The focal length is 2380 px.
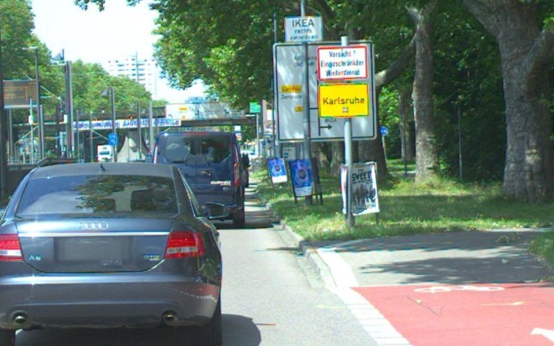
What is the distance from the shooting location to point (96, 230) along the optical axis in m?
16.8

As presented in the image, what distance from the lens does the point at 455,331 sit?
19450 mm

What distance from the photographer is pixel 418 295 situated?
2442cm

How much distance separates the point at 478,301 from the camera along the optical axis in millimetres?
23369

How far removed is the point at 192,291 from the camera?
55.4 feet

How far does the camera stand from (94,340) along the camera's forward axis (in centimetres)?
1908

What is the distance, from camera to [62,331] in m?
17.4

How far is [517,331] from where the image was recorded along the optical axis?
19.5 m
